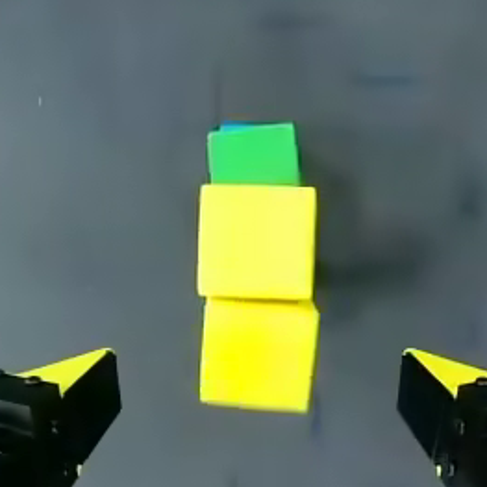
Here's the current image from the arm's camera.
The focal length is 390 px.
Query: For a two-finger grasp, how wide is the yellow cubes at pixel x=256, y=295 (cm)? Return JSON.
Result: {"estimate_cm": 3.1}
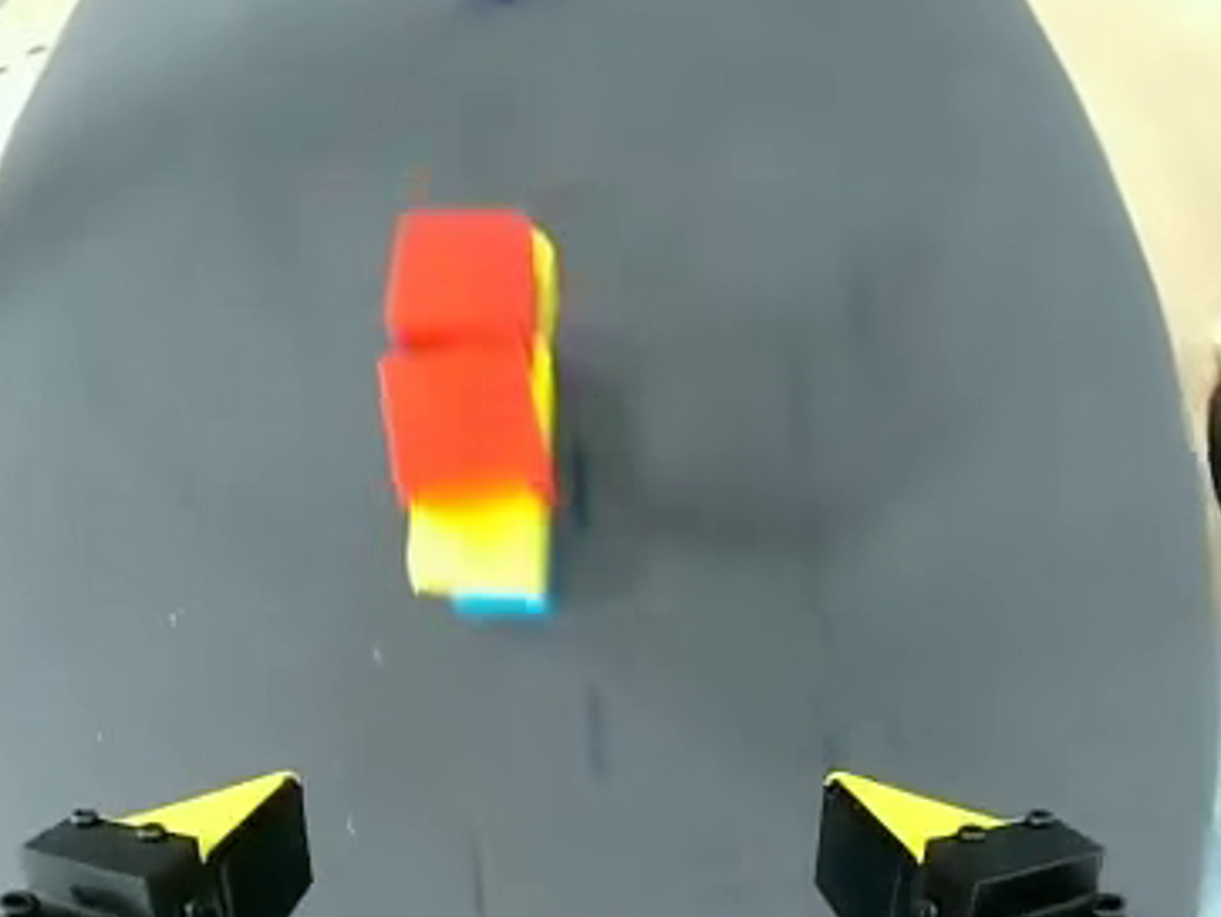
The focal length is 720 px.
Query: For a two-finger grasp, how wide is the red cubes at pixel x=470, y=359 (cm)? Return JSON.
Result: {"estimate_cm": 3.2}
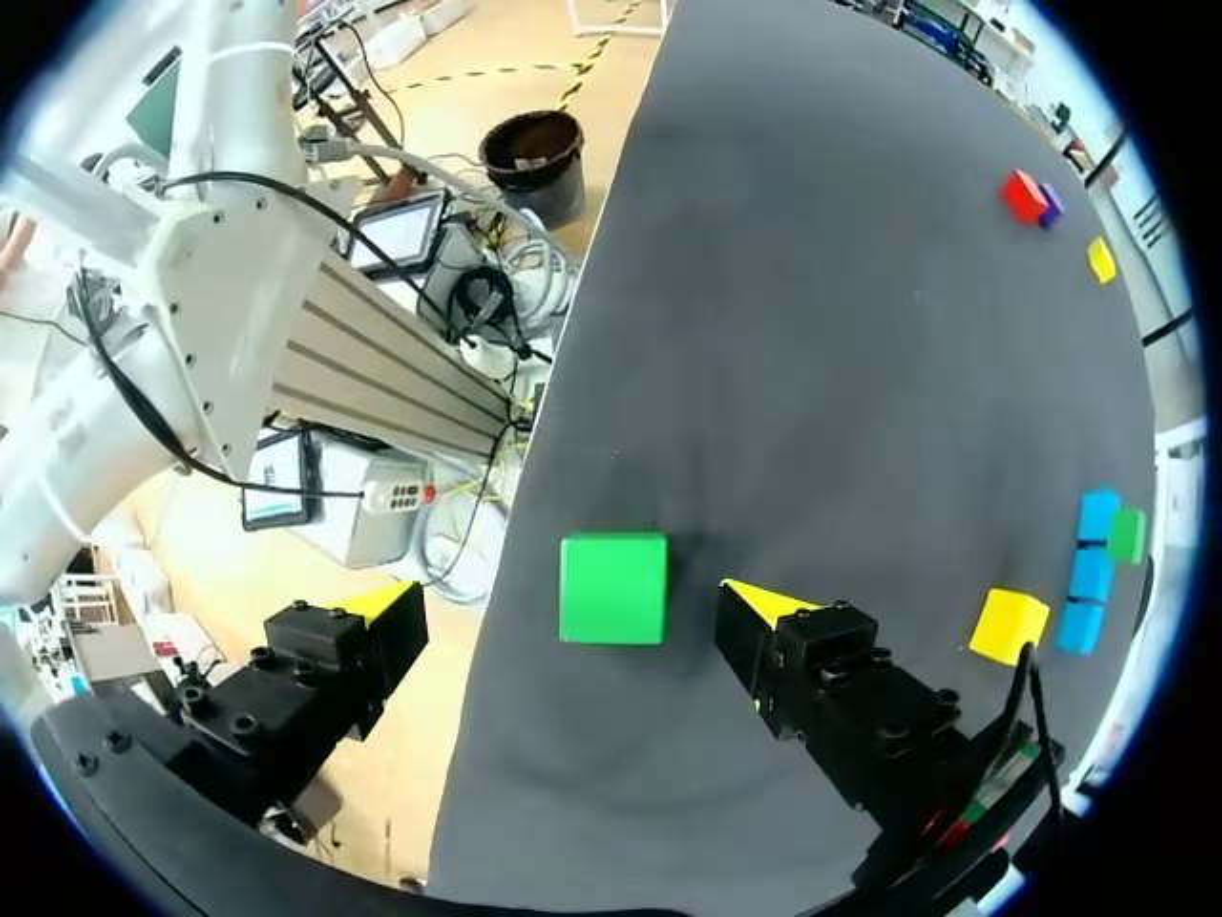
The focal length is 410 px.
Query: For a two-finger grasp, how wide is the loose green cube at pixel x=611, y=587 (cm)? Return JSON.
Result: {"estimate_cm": 2.9}
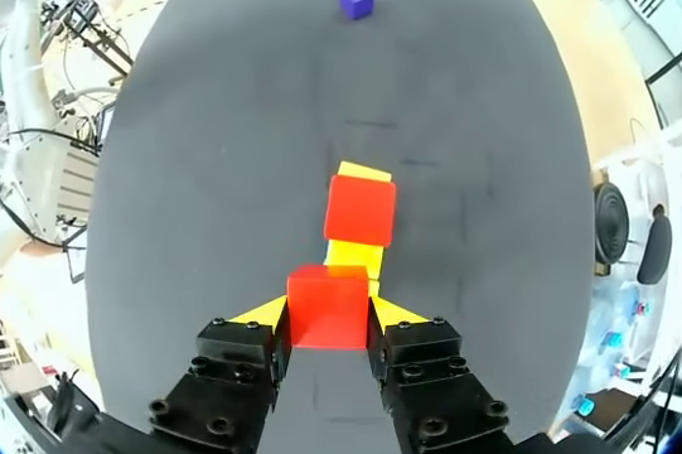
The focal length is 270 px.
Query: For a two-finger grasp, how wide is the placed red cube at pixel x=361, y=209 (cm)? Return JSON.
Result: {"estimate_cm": 3.0}
